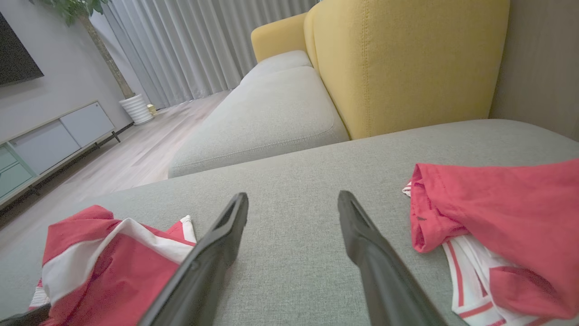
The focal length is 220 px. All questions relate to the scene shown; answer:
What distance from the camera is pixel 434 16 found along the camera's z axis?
0.39m

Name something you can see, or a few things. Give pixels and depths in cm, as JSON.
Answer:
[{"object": "yellow backrest", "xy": [407, 68], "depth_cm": 44.3}, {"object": "wooden floor", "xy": [149, 154], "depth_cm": 192.2}]

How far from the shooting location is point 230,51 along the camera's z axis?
3.35 m

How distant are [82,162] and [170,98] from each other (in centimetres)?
190.1

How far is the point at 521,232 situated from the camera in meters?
0.15

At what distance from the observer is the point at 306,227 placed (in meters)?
0.26

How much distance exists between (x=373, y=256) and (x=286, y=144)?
544mm

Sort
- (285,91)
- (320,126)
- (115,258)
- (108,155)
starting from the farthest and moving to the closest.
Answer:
(108,155), (285,91), (320,126), (115,258)

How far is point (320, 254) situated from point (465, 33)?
0.49 meters

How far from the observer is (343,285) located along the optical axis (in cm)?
19.9

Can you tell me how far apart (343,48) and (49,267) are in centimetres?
63.4

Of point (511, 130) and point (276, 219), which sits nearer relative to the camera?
point (276, 219)

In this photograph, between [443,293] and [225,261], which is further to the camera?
[443,293]

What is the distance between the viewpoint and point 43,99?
6.904 feet

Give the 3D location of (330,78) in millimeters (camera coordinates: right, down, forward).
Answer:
(157, -397, 861)

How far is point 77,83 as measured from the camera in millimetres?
2482

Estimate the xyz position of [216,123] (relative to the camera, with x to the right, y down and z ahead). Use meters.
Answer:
(-0.260, -0.204, 0.786)

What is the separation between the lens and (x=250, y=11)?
307.5cm
